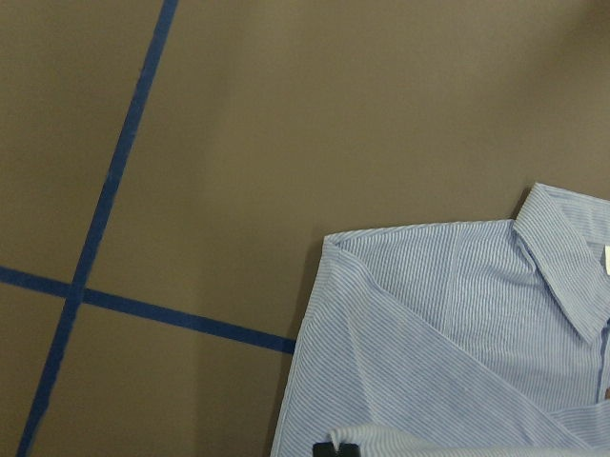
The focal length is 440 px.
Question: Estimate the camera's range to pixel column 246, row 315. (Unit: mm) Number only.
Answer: 312

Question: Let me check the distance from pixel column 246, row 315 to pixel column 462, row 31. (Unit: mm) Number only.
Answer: 283

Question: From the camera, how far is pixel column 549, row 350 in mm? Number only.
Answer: 340

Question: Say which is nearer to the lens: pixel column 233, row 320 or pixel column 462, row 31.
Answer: pixel column 233, row 320

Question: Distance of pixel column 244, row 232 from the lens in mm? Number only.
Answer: 318

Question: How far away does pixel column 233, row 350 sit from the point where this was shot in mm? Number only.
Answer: 308

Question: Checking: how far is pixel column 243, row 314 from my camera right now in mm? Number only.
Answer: 312

